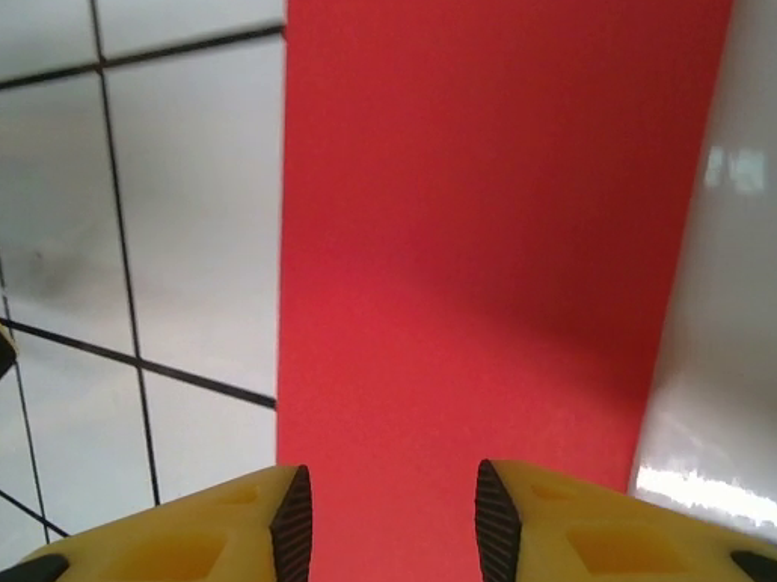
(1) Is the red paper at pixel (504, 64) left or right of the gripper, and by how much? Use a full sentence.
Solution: The lateral offset of the red paper at pixel (504, 64) from the gripper fingertips is 21 millimetres to the right.
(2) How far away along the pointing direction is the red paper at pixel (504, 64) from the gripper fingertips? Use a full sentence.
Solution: Looking down the gripper's axis, the fingertips are behind the red paper at pixel (504, 64) by 52 millimetres.
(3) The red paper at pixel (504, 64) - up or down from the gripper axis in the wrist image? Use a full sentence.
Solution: To face the red paper at pixel (504, 64) head-on, the arm should shift in its camera frame up.
